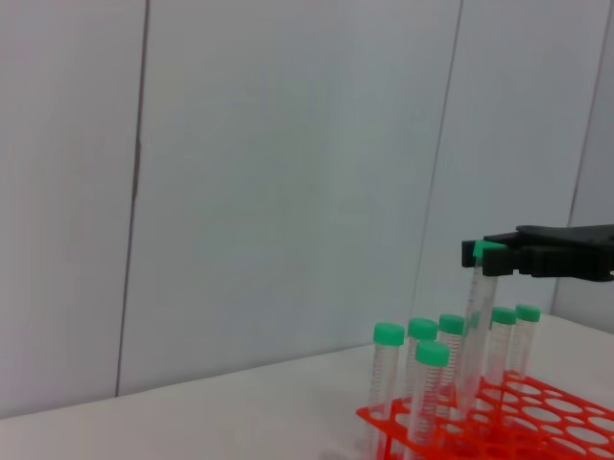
**Question:** From the spot at pixel <499, 369>, how far is the tube at <477, 317>?
**Answer:** Around 9.9 cm, point to point.

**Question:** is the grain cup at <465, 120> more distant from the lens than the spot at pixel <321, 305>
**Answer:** I'd need a view that shows the grain cup, and this one doesn't.

**Question:** rack visible?
**Answer:** yep

**Question:** depth from camera for the spot at pixel <43, 261>
**Answer:** That's 45.8 cm.

